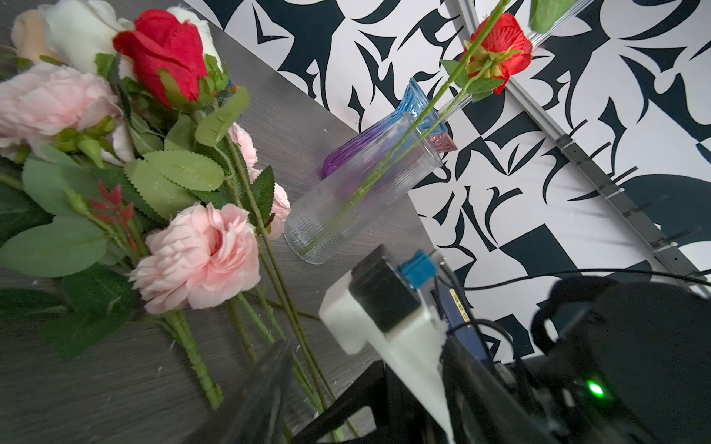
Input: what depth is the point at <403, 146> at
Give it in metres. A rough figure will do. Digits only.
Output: 0.26
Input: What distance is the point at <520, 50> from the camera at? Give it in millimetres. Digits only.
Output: 303
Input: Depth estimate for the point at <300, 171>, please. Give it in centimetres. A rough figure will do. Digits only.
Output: 42
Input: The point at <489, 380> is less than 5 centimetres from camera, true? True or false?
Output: False
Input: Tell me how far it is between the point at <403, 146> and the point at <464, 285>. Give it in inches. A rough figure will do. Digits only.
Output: 26
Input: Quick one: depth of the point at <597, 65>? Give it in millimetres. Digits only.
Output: 691
